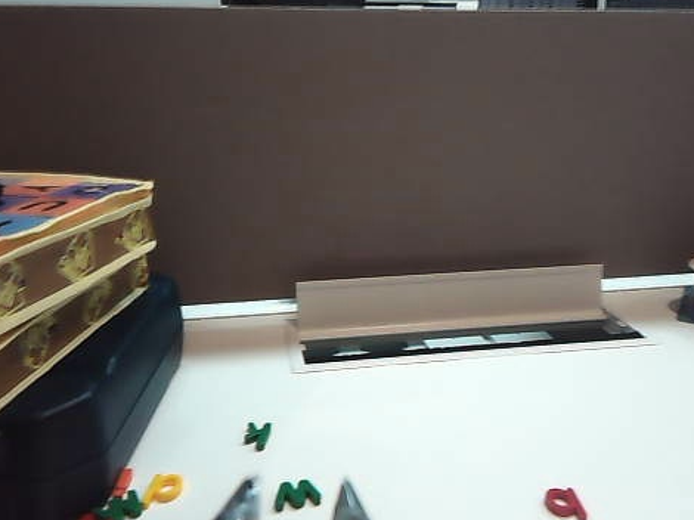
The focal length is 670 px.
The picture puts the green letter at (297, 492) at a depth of 480 mm.
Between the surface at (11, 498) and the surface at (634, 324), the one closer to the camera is the surface at (11, 498).
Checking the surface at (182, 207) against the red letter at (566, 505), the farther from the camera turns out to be the surface at (182, 207).
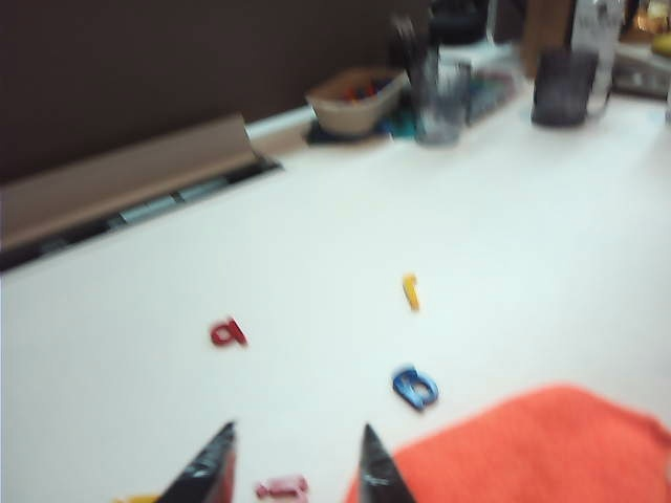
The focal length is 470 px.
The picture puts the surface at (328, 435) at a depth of 297 mm.
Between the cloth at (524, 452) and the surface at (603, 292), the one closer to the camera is the cloth at (524, 452).
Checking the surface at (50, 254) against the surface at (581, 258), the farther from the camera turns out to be the surface at (50, 254).
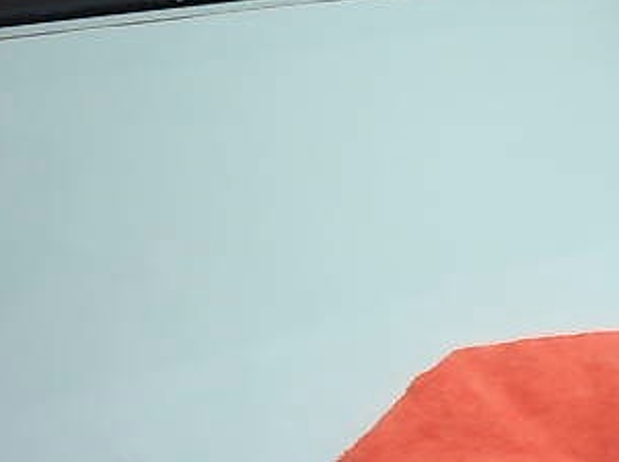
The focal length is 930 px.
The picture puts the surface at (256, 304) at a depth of 412 mm.
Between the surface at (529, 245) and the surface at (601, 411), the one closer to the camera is the surface at (601, 411).
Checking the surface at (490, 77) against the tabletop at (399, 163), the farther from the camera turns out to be the surface at (490, 77).
